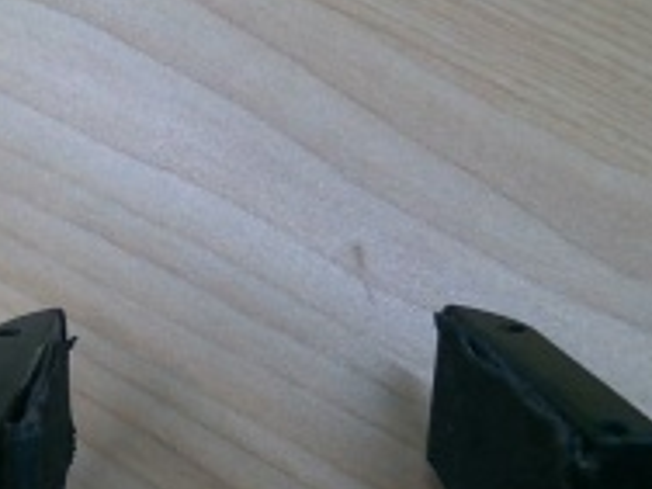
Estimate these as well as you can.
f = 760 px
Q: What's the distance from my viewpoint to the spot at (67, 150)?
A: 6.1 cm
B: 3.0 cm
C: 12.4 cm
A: C: 12.4 cm
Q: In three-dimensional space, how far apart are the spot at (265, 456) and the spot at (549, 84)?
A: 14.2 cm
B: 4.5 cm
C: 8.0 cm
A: C: 8.0 cm
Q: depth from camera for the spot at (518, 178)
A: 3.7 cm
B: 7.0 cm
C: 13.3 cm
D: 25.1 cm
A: C: 13.3 cm
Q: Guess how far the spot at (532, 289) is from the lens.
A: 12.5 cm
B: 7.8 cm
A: A: 12.5 cm
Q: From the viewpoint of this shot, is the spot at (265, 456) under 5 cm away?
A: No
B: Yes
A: A: No
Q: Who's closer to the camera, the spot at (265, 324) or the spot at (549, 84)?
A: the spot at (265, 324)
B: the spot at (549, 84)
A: A: the spot at (265, 324)
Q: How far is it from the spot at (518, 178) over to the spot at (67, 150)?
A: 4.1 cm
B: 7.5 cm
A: B: 7.5 cm
